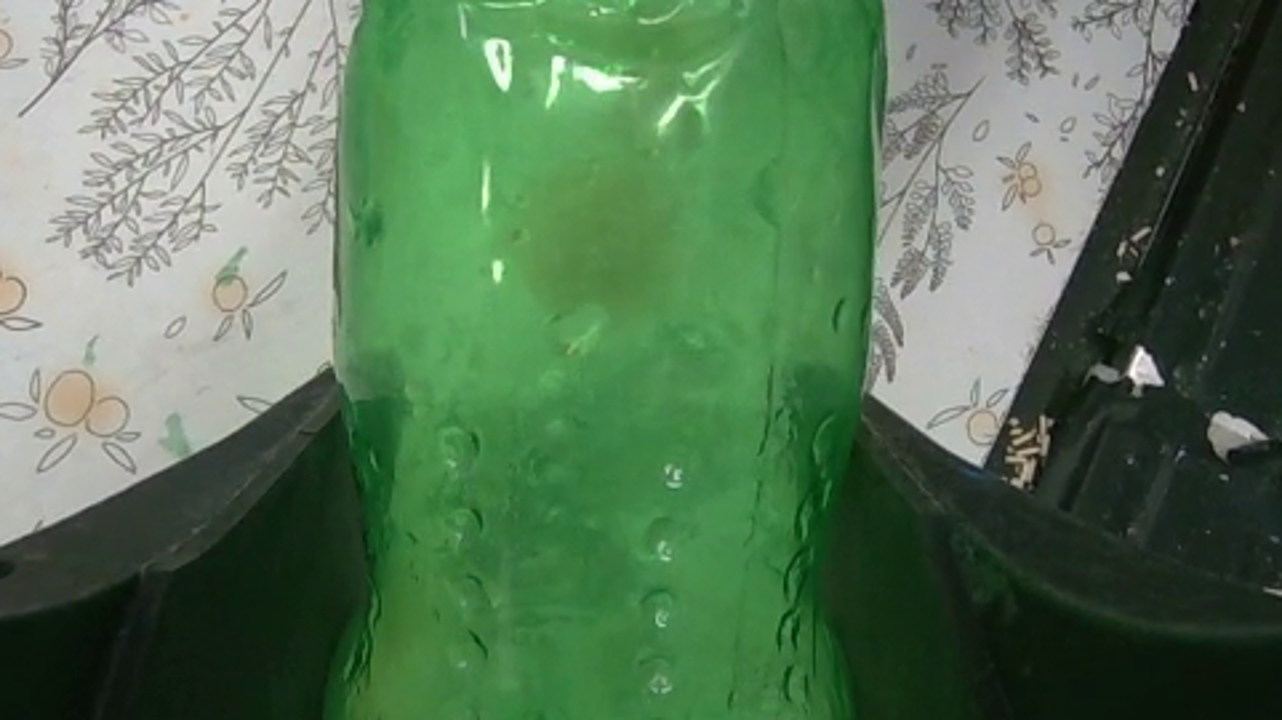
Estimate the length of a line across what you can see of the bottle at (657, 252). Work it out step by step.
Real span ≈ 5.1 cm
Endpoints: (340, 245), (870, 257)
Apparent span = √((870 - 340)² + (257 - 245)²) = 530 px
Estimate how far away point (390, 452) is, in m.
0.10
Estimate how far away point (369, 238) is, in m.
0.10
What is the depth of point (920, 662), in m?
0.09
